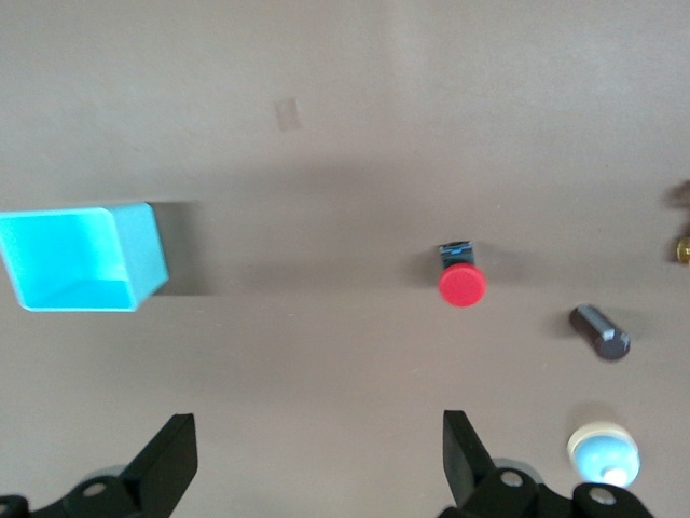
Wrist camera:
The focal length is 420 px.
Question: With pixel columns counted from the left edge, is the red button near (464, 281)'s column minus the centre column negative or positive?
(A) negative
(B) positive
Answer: B

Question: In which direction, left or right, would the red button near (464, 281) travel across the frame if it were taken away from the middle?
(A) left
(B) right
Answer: B

